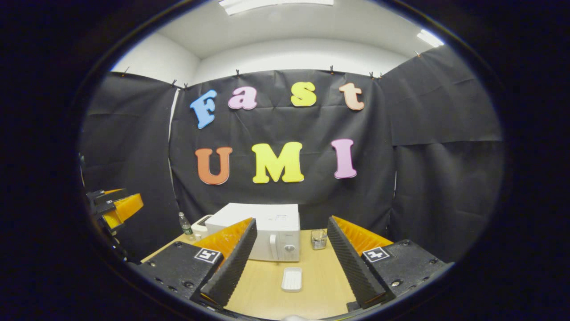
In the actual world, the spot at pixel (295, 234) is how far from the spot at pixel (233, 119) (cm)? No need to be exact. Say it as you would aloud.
Ninety-five centimetres

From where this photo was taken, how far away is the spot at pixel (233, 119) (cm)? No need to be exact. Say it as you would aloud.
Ninety-eight centimetres

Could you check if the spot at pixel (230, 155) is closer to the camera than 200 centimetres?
Yes

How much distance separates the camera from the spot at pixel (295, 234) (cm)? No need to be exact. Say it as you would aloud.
Fifty centimetres

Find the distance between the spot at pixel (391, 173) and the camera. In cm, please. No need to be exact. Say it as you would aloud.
Ninety centimetres

